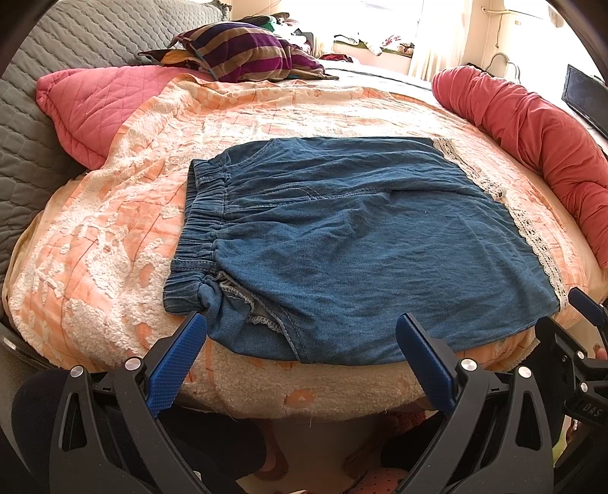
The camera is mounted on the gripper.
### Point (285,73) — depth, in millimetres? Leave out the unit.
662

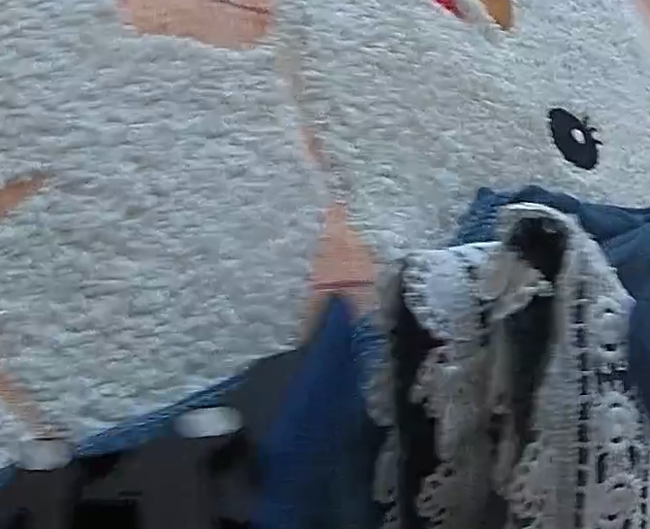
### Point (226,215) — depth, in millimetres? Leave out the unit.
139

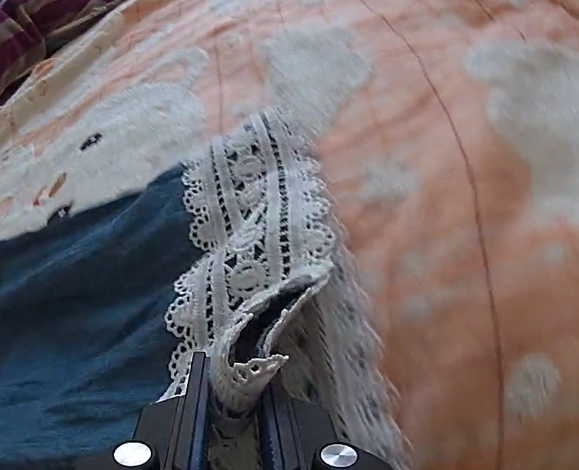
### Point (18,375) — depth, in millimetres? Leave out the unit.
215

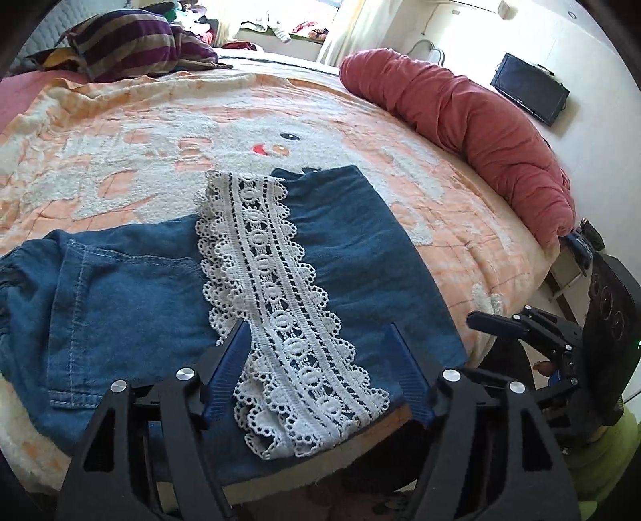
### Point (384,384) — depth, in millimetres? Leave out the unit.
148

